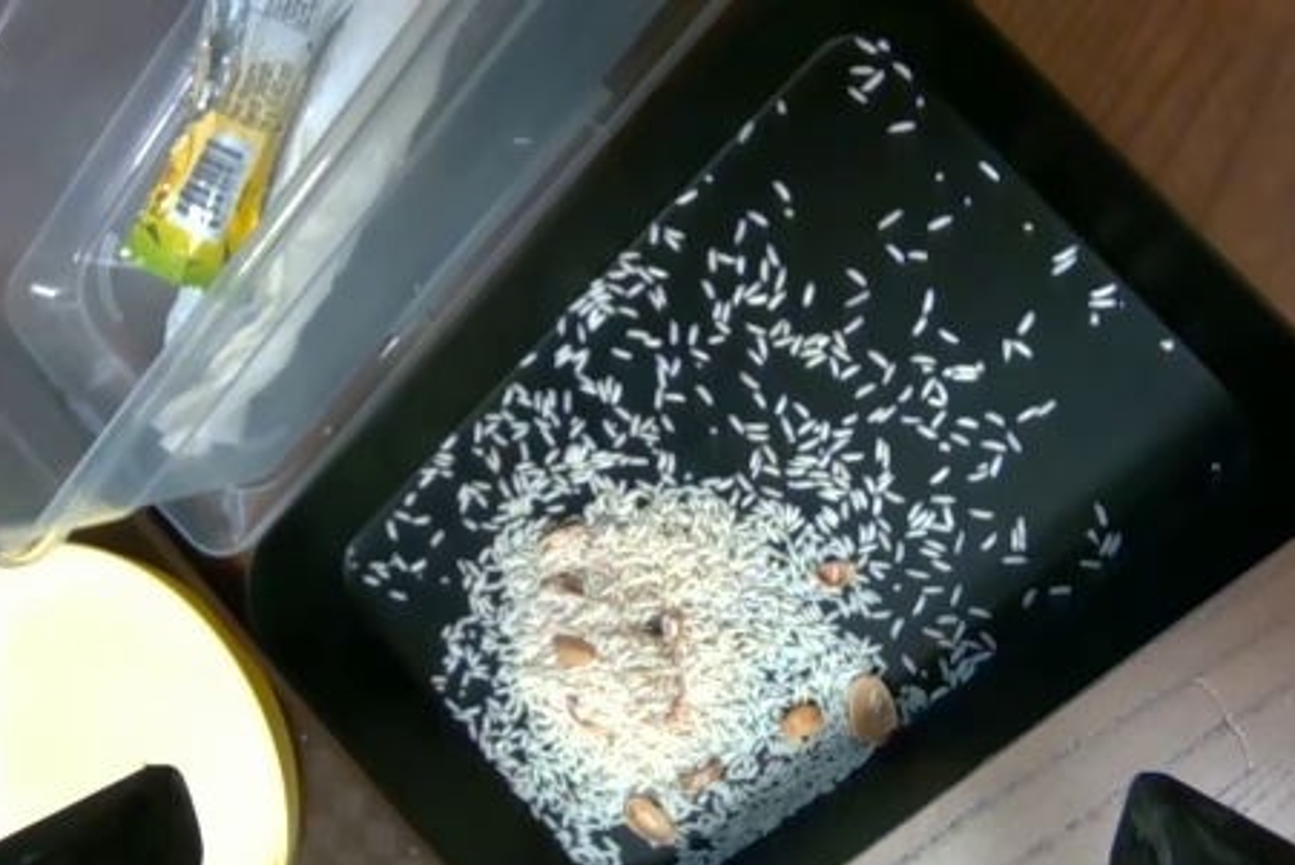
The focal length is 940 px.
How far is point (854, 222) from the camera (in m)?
0.268
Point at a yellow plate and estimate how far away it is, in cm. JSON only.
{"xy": [73, 676], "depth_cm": 36.6}
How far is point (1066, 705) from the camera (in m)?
0.250
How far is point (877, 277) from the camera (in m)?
0.268
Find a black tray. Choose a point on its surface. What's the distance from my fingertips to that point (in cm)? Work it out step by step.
Where the fingertips would meet: at (641, 855), depth ≈ 9.5 cm
Black tray: at (1256, 449), depth ≈ 24.7 cm
Ahead = object depth − fingertip depth = 24.7 − 9.5 = 15.2 cm
Right of the fingertips ≈ 16.4 cm
Down from the fingertips ≈ -5.2 cm
Straight-line distance = √(ahead² + right² + down²) = √(15.2² + 16.4² + (-5.2)²) = 23.0 cm
